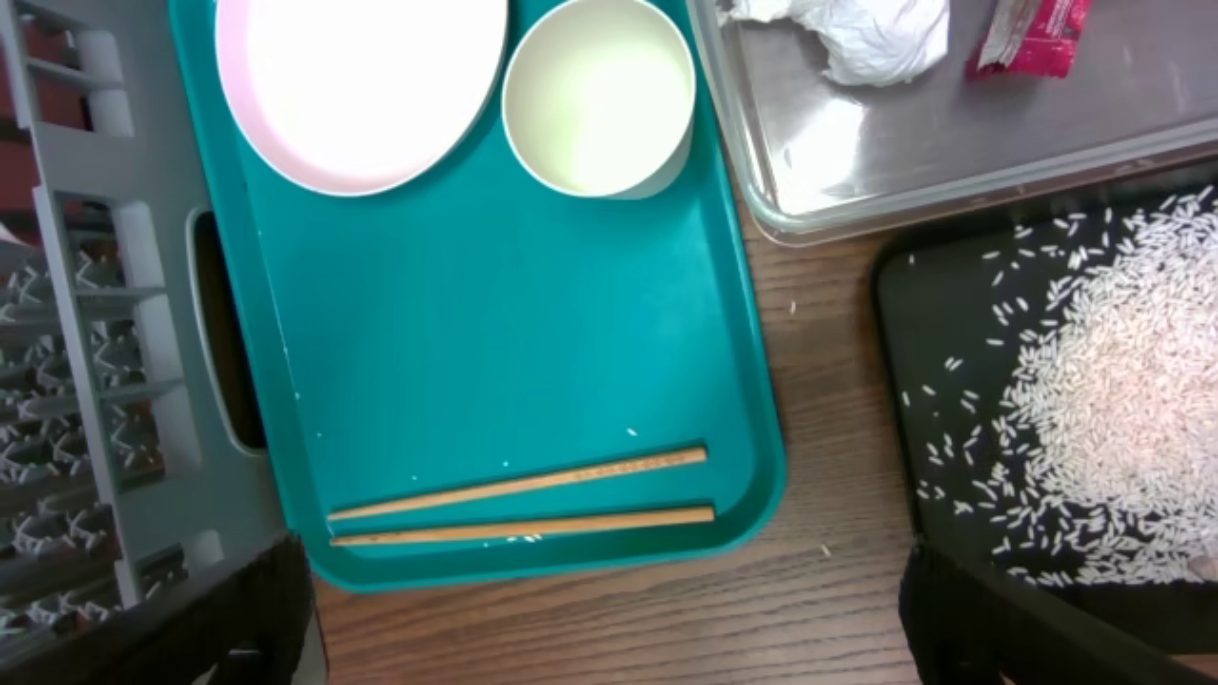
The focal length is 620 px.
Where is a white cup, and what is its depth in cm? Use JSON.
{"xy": [598, 82], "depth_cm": 24.1}
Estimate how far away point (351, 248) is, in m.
0.370
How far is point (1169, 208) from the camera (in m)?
0.258
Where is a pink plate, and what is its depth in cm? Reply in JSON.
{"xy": [356, 77], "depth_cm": 35.5}
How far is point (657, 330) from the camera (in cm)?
32.4
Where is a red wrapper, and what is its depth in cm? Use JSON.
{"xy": [1030, 46], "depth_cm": 22.9}
